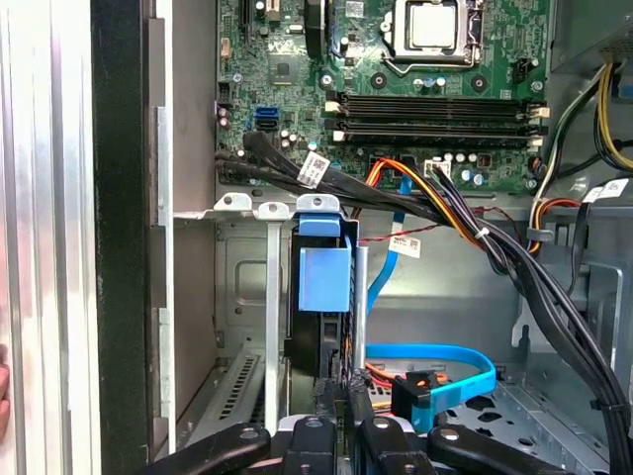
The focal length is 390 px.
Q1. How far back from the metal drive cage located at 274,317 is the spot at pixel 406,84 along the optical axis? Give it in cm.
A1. 12.4

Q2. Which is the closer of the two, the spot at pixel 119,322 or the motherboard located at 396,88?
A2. spot at pixel 119,322

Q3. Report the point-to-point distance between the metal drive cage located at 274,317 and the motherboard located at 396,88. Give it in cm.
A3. 20.7

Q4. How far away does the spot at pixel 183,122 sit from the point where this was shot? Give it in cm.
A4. 22.7

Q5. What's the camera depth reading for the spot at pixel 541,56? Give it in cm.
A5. 28.9

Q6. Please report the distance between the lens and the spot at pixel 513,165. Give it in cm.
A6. 29.5

